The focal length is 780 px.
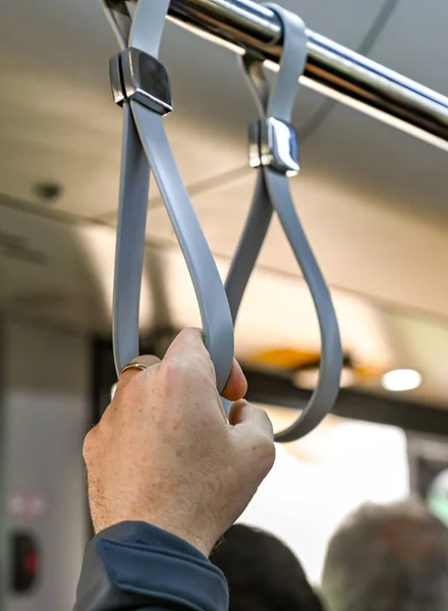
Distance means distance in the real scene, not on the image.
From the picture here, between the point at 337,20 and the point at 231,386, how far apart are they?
0.42m

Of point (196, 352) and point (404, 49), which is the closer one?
point (196, 352)

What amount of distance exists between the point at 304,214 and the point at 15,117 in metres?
0.43

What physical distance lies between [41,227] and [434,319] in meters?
0.81

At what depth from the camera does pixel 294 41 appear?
0.64 metres

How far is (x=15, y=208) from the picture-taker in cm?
93

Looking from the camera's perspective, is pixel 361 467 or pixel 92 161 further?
pixel 361 467

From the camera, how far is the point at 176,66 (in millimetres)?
773

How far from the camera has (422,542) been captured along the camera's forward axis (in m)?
1.48

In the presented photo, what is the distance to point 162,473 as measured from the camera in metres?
0.43

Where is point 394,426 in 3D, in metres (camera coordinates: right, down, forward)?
(0.36, 0.25, 1.65)

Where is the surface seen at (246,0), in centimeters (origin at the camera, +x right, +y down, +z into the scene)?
(2, -24, 63)

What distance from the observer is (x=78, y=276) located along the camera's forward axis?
3.60 feet

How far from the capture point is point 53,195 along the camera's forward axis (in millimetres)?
921

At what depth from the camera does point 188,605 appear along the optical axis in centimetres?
40

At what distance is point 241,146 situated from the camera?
2.96 ft

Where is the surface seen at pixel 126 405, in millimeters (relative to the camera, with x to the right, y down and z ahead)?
(-58, 59, 464)

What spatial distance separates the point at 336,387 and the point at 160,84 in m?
0.27

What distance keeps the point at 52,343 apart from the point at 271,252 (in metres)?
0.36

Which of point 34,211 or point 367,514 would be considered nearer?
point 34,211

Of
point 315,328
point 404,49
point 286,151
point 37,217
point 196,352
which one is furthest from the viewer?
point 315,328

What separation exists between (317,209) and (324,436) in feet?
1.89

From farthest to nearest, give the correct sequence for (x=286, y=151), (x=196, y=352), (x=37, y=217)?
1. (x=37, y=217)
2. (x=286, y=151)
3. (x=196, y=352)
